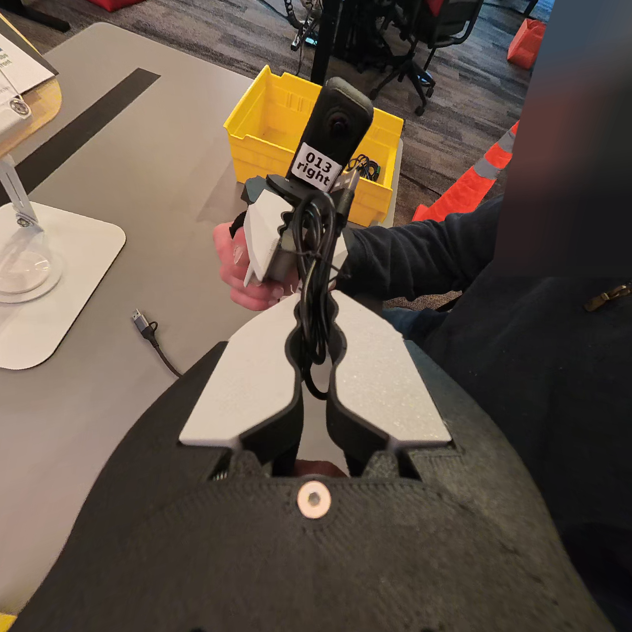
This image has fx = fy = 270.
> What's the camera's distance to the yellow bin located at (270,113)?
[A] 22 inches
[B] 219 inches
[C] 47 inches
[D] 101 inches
A
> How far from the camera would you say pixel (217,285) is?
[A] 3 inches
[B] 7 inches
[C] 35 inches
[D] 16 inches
D
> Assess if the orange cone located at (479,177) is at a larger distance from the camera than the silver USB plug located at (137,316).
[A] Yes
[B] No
A
